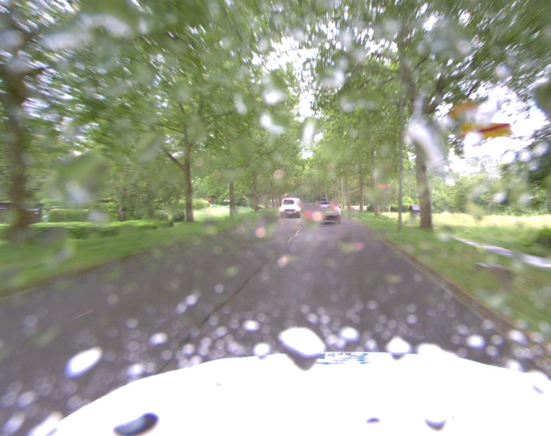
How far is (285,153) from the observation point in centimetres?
4450

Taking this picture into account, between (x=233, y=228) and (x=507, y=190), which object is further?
(x=233, y=228)

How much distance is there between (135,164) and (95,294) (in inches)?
985

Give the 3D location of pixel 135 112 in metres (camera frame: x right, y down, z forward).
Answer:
(-7.37, -5.72, 23.36)

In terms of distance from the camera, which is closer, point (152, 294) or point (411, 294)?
point (411, 294)

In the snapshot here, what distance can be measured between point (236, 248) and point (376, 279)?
6810 mm

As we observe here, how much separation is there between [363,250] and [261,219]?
23.0 metres

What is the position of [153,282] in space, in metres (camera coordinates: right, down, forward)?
(-2.25, 1.19, 8.35)

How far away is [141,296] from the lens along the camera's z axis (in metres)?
7.15

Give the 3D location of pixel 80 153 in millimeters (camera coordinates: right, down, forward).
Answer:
(-9177, -3109, 21161)

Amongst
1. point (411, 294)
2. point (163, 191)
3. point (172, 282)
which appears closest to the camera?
point (411, 294)

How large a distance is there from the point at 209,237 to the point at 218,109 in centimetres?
917

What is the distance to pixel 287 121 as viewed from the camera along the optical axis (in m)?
41.2

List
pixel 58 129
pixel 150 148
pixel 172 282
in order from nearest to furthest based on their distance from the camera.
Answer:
pixel 172 282 → pixel 58 129 → pixel 150 148

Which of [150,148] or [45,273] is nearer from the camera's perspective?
[45,273]

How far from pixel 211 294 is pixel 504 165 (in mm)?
18175

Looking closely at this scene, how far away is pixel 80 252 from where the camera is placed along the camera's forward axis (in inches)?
466

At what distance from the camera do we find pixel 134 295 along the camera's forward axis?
7213 millimetres

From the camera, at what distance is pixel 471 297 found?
6081 millimetres

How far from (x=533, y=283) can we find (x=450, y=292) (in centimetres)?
133

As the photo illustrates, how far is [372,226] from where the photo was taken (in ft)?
71.6

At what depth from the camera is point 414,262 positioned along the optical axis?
987cm

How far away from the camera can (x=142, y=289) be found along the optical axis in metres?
7.79
